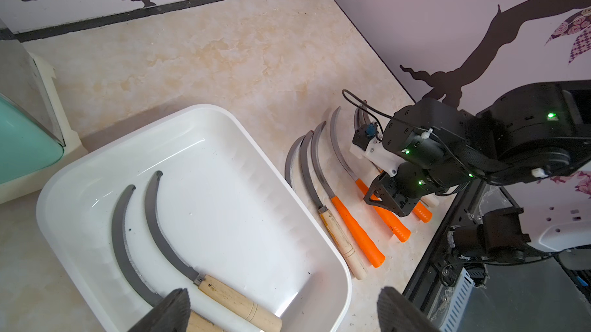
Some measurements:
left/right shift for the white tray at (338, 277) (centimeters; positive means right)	+8.6
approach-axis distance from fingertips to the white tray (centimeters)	16.5
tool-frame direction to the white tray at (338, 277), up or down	down
